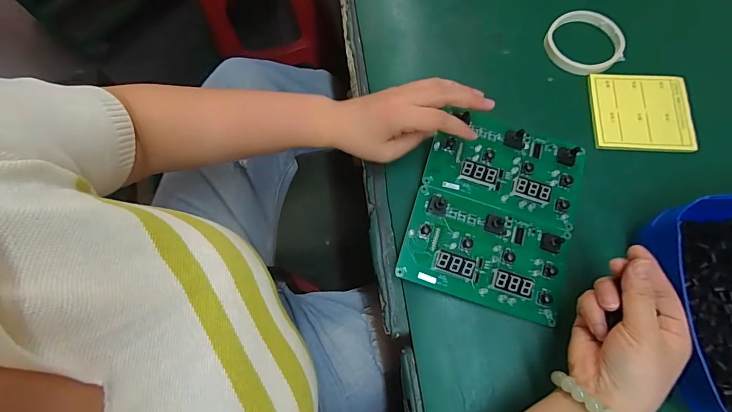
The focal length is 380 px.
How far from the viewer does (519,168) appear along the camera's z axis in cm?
41.6

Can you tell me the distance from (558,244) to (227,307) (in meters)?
0.317

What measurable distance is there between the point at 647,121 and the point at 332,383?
0.503 metres

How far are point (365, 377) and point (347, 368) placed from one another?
2.7cm

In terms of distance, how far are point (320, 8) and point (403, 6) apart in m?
0.791

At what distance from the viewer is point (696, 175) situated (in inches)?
16.70

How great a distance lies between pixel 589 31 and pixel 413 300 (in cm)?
40.8

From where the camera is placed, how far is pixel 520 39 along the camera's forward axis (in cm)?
49.3

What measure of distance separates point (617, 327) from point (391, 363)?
31.6cm

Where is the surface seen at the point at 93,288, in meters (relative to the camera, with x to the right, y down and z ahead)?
(-0.137, 0.042, 0.191)

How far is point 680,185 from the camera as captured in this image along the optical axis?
41.9 centimetres

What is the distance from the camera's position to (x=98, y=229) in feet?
0.689

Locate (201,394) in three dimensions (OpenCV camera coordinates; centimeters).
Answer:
(-9.1, 10.5, 21.1)

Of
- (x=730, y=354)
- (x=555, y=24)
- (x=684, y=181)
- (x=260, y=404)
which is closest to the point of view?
(x=260, y=404)

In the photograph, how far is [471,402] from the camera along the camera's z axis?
1.193 ft

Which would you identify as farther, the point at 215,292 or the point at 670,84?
the point at 670,84

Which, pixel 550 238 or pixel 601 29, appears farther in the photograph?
pixel 601 29

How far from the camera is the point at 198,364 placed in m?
0.218

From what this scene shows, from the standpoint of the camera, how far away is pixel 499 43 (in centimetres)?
48.7

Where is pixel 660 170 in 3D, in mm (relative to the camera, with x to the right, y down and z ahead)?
(332, -40, 428)

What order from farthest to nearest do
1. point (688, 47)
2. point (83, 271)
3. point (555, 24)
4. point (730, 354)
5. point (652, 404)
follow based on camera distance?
1. point (688, 47)
2. point (555, 24)
3. point (730, 354)
4. point (652, 404)
5. point (83, 271)

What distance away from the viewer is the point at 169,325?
214 millimetres

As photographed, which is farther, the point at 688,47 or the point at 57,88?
the point at 688,47
